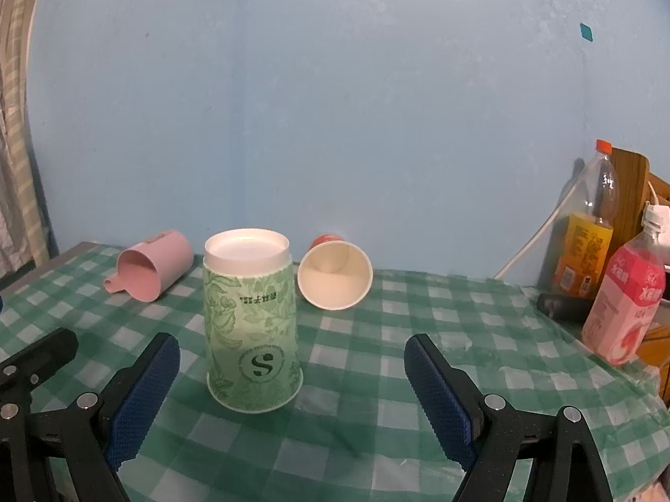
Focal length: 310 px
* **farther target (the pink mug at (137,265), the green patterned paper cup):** pink mug
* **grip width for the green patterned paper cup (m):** 0.063
